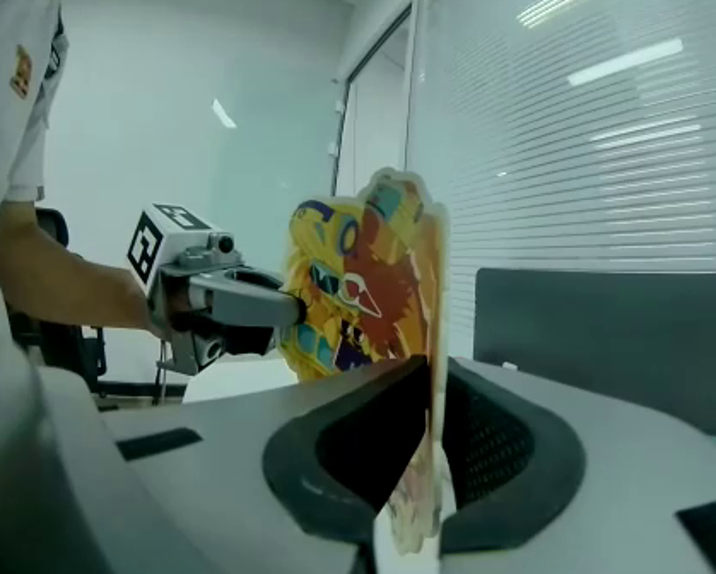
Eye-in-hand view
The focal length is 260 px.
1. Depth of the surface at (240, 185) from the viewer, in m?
Around 1.550 meters.
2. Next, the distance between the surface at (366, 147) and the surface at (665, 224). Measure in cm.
Around 169.6 centimeters.
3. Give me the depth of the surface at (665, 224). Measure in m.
The camera is 0.207 meters from the surface at (665, 224).
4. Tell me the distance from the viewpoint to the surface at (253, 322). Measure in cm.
About 21.2 centimeters.
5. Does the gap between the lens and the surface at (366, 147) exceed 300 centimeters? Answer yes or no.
No.
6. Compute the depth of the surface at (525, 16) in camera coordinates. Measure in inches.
13.3 inches or so.
